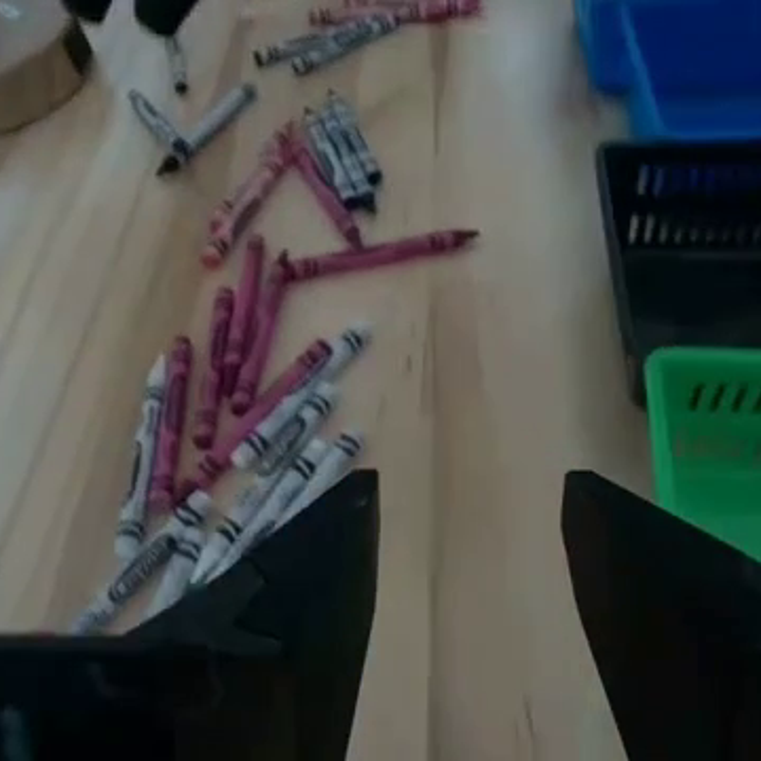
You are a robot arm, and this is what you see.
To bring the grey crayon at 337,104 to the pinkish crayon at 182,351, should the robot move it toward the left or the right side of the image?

Left

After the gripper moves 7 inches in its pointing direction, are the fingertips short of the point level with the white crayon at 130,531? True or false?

False

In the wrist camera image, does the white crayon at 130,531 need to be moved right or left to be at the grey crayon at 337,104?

Right

